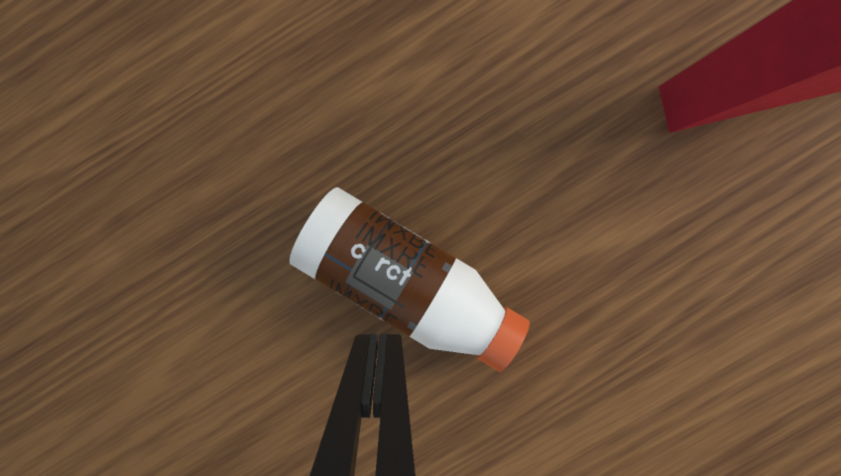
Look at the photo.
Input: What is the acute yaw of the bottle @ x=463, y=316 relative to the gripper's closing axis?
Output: Approx. 31°
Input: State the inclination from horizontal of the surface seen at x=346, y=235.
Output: Approx. 17°
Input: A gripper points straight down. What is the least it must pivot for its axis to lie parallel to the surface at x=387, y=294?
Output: Approx. 72°
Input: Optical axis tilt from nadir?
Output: Approx. 4°
